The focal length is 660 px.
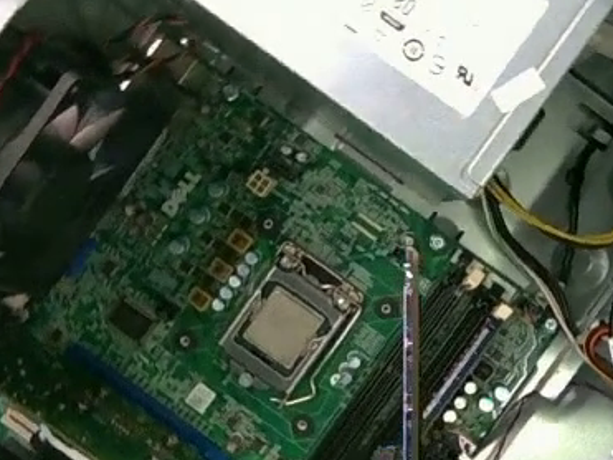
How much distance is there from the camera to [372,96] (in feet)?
0.64

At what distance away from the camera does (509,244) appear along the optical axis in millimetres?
325

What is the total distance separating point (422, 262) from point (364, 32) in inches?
6.39

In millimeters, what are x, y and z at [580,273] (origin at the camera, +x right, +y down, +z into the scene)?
(146, 23, 336)

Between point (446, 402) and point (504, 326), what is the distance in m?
0.05

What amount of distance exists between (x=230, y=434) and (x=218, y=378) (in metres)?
0.03

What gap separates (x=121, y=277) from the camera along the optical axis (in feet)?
1.15

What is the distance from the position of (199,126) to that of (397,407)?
177 millimetres

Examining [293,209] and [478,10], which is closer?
[478,10]

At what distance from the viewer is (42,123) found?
0.671ft

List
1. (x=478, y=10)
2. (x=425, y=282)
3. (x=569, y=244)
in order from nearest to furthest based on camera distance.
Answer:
(x=478, y=10)
(x=569, y=244)
(x=425, y=282)

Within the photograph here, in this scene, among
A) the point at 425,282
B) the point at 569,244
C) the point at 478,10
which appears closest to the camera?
the point at 478,10

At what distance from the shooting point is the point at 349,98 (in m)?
0.20

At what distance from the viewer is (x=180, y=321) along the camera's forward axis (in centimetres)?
34.9

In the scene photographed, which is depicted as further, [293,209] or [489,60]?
[293,209]

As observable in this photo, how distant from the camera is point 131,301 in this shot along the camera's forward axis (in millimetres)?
351

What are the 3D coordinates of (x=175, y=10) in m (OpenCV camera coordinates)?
(-0.053, -0.089, 0.271)

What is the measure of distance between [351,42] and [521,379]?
0.21m

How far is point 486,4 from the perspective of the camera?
0.19m

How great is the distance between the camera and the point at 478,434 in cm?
32.9

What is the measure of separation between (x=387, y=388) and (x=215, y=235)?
118 mm

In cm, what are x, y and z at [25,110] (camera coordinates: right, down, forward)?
(-8.5, -3.6, 20.6)

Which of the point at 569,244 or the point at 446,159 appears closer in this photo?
the point at 446,159
